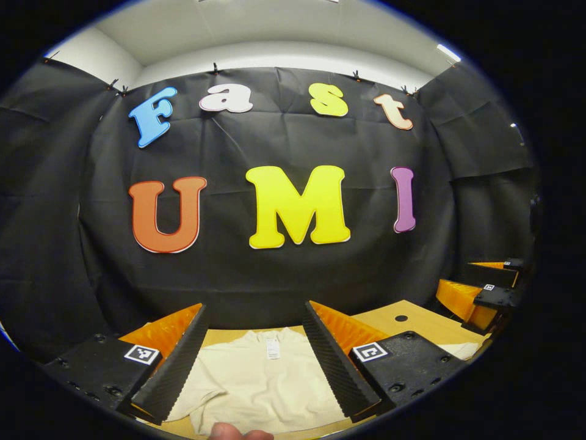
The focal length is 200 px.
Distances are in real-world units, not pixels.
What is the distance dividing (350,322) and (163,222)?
0.664 metres

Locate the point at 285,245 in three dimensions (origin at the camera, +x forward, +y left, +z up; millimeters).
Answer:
(614, 21, -93)

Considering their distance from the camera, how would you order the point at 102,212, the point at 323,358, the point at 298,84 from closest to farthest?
the point at 323,358
the point at 102,212
the point at 298,84

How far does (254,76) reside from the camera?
2.211 ft

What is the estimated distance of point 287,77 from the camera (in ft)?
2.284

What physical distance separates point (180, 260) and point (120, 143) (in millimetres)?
627

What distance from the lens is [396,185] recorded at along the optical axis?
2.340 feet

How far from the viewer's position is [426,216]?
29.84 inches

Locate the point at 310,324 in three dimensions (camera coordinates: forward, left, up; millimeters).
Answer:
(124, -16, -86)

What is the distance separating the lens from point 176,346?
0.220 feet

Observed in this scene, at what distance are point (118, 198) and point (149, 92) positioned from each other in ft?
2.105

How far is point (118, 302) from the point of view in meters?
0.467

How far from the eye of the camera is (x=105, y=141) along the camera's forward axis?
470 mm

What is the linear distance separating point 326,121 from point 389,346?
826mm

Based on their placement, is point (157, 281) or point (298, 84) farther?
point (298, 84)

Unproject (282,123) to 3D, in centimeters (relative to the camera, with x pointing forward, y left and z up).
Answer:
(66.7, 2.3, 41.7)

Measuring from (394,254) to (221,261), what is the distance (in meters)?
0.656

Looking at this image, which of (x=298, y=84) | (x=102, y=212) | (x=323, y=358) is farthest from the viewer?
(x=298, y=84)

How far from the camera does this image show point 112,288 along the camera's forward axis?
0.469 m

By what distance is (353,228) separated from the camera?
669 mm

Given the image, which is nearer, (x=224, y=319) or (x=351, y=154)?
(x=224, y=319)

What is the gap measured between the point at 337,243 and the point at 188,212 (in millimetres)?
516

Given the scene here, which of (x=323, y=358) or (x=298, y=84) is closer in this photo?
(x=323, y=358)
